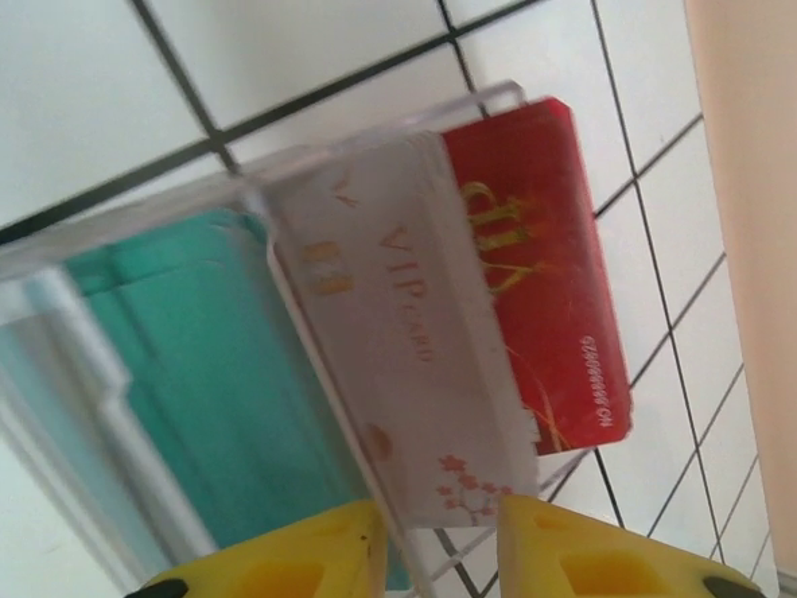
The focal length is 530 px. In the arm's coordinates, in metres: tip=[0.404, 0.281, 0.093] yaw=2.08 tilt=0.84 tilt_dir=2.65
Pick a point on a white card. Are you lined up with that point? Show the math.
White card: pixel (404, 350)
Where the gripper would land if lowered vertically: (372, 495)
Offset right in the picture: about 0.010 m
Offset up in the picture: about 0.029 m
Picture right, in the arm's axes = (cos(yaw), sin(yaw)) = (cos(2.08), sin(2.08)) = (-0.487, 0.873)
Picture up, in the arm's axes = (-sin(yaw), cos(yaw)) = (-0.873, -0.487)
Move = offset right * picture right + offset up * picture up = 0.010 * (-0.487, 0.873) + 0.029 * (-0.873, -0.487) = (-0.030, -0.005) m
Goal = tip + move = (0.404, 0.281) + (-0.030, -0.005) = (0.374, 0.276) m
Distance to move = sqrt((-0.030)^2 + (-0.005)^2) = 0.030 m
Lined up (within 0.02 m)? 0.030 >= 0.02, so no
